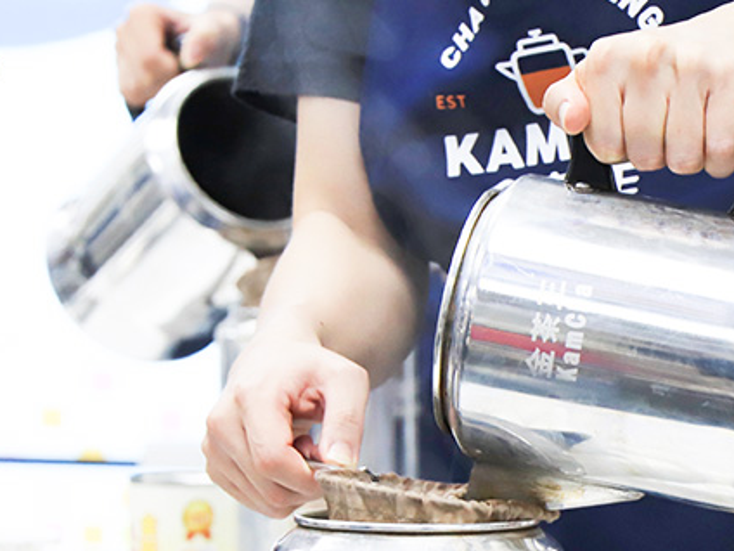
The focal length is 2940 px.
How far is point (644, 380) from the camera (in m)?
1.260
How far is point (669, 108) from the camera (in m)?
1.292
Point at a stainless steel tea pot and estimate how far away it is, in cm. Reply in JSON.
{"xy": [670, 347], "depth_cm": 125.6}
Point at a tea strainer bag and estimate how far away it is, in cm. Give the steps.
Location: (412, 499)
Opposite edges: (321, 487), (558, 515)
Size in the image = sqrt((558 - 321)^2 + (515 - 487)^2) = 239 px
Real size: about 10.5 cm
Distance from the camera = focal length * real size / size in the image = 2940 * 10.5 / 239 = 129.2 cm
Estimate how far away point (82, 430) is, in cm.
266.9
